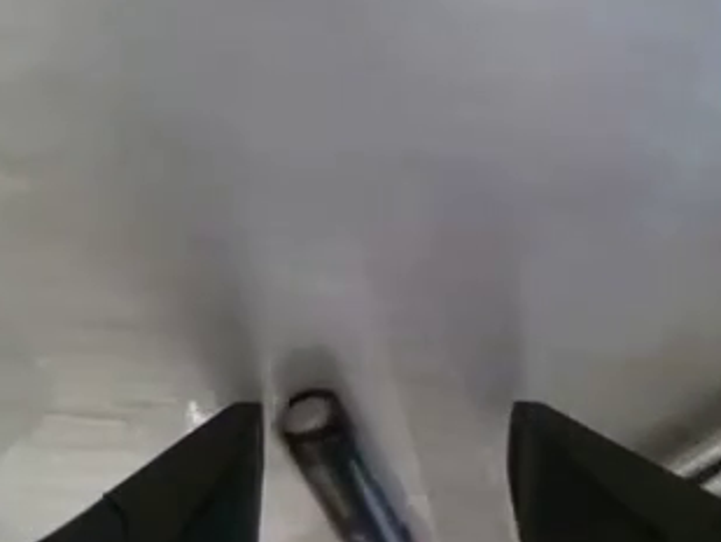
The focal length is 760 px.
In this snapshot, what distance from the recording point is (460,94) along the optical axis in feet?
0.309

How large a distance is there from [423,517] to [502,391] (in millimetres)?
30

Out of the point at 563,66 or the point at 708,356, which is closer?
the point at 563,66

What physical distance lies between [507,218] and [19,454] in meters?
0.084

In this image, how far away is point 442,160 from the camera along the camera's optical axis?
9.8 cm

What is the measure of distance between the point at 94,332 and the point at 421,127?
5.4 cm

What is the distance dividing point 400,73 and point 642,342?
56mm

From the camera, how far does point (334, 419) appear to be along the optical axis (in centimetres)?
11.3

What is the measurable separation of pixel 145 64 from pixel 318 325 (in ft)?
0.141

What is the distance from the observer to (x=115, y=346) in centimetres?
10.9

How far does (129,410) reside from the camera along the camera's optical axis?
0.378ft

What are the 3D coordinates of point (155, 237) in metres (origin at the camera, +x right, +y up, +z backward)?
(-0.028, 0.005, -0.100)

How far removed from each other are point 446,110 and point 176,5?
3.4 cm

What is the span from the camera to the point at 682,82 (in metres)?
0.096

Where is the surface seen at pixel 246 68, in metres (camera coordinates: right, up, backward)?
(-0.014, 0.024, -0.090)

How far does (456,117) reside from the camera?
0.095 meters

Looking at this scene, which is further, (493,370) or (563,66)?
(493,370)

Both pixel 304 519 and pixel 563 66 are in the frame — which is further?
pixel 304 519

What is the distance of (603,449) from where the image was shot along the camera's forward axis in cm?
8.7

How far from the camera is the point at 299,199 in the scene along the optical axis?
3.91 inches

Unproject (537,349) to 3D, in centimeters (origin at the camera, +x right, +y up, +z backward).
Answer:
(2.7, -1.2, -11.5)
